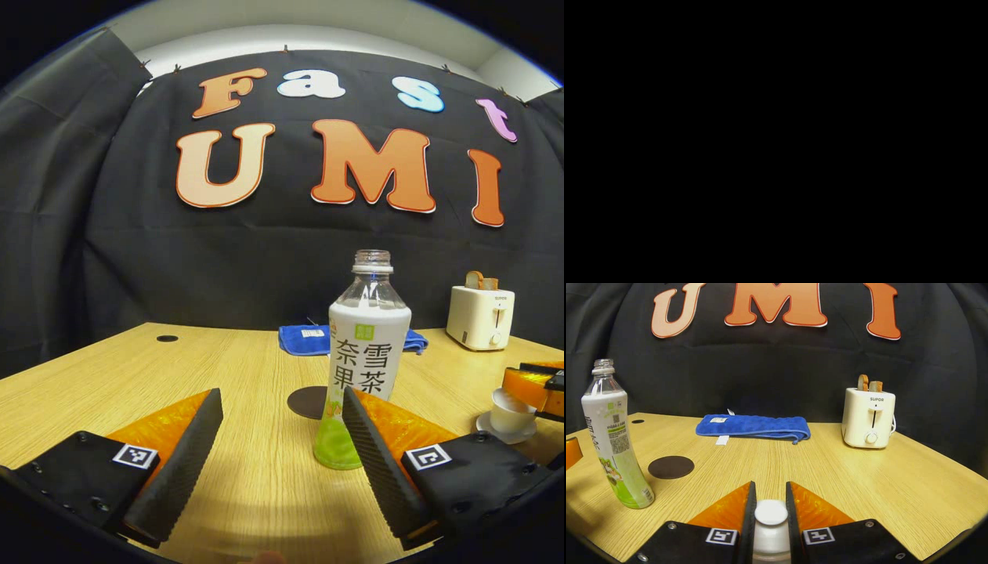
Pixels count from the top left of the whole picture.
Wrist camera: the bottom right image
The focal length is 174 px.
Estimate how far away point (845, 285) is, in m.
0.458
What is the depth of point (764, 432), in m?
0.491
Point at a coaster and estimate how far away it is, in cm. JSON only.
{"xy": [670, 467], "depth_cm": 29.1}
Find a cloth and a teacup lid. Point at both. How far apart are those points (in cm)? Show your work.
Cloth: at (754, 426), depth ~ 51.3 cm
Teacup lid: at (771, 519), depth ~ 8.7 cm
Difference across the image ~ 4.4 cm
Depth difference = 51.3 - 8.7 = 42.6 cm
Straight-line distance = sqrt(difference across the image**2 + depth difference**2) = sqrt(4.4**2 + 42.6**2) = 42.8 cm
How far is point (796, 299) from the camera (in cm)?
50.4
